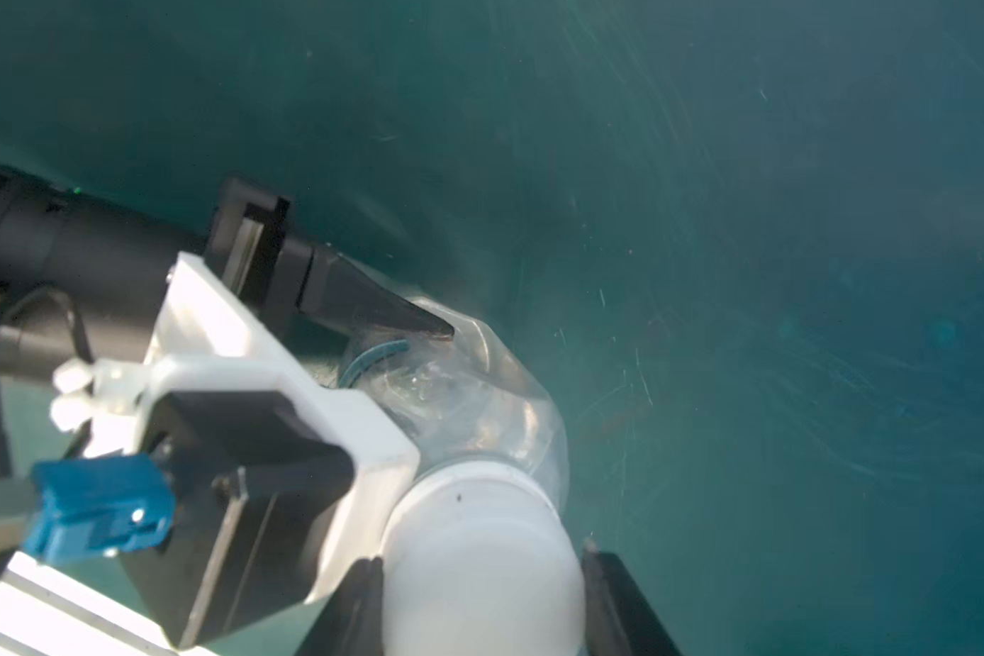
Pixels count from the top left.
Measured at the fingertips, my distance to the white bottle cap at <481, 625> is 8 millimeters.
